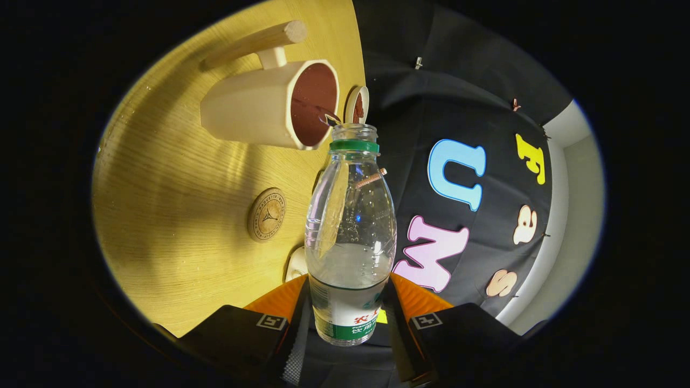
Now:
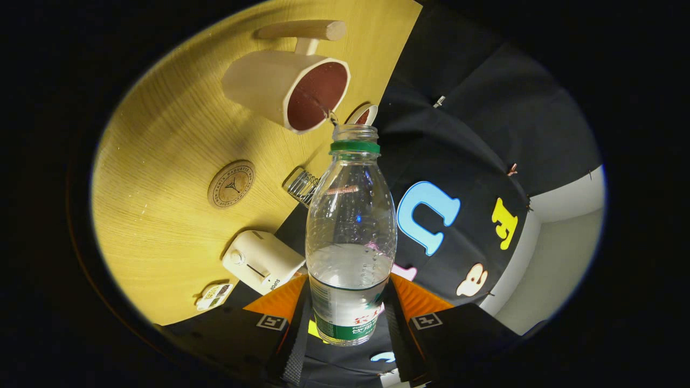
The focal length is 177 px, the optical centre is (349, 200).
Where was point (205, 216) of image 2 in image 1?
[257, 253]
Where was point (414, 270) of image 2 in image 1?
[466, 231]
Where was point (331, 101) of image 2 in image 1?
[329, 103]
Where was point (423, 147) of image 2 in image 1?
[425, 108]
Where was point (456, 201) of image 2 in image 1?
[479, 149]
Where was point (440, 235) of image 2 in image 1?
[477, 187]
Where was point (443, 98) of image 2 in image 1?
[420, 59]
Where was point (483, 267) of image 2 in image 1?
[530, 207]
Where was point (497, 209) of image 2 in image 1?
[519, 145]
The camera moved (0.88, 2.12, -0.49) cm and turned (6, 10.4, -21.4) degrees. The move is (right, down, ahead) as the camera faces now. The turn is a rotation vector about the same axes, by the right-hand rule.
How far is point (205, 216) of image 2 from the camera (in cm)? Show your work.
Match in image 1: (257, 253)
Lens distortion: too large to triangulate
Depth by eye ≈ 19.4 cm
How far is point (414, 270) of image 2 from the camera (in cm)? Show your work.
Match in image 1: (466, 231)
Lens distortion: too large to triangulate
Depth by eye ≈ 67.9 cm
